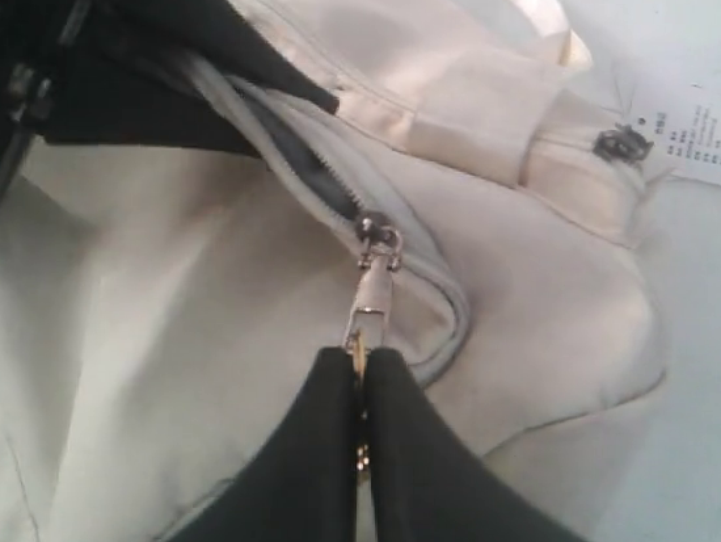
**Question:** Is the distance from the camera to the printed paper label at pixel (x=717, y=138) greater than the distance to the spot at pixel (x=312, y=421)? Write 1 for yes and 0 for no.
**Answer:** 1

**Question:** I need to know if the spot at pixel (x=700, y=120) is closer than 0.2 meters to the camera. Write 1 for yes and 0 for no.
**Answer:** 0

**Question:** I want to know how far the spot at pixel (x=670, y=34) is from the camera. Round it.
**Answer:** Around 0.34 meters.

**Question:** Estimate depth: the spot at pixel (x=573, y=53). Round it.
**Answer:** Around 0.34 meters.

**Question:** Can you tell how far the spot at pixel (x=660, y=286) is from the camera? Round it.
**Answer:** Around 0.34 meters.

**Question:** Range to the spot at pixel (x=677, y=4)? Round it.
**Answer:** Around 0.34 meters.

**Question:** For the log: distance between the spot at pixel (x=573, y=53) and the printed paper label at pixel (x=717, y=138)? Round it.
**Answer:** Around 0.09 meters.

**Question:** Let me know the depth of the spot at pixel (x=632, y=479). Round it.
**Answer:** Around 0.33 meters.

